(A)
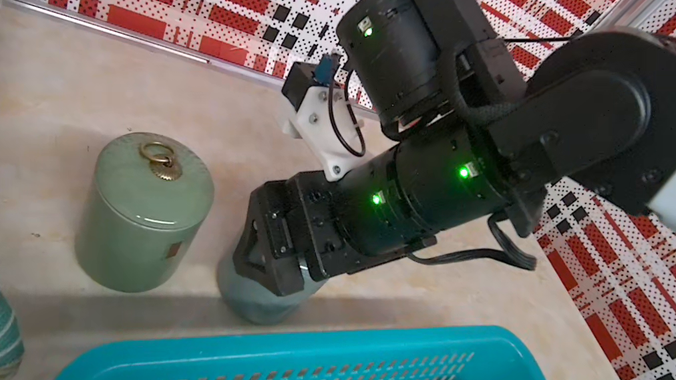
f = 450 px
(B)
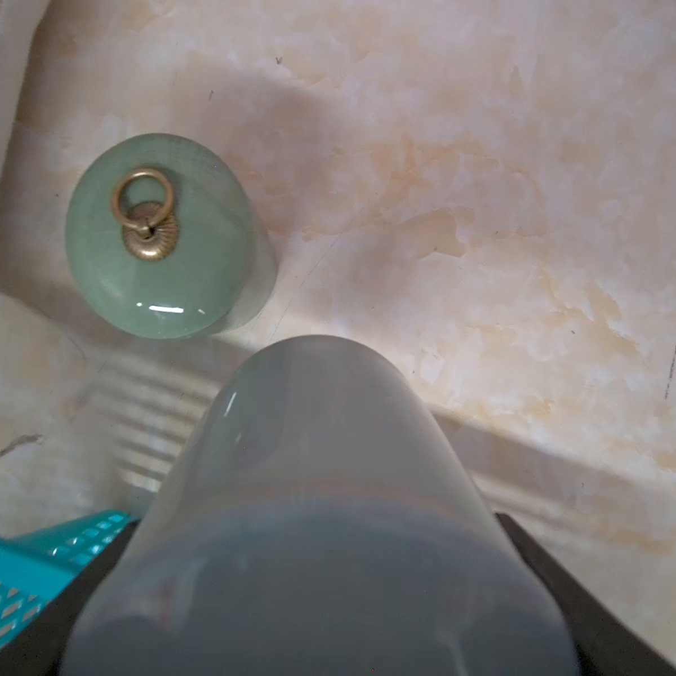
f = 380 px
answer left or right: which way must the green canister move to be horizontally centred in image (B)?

right

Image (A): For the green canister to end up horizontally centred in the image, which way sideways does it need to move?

right

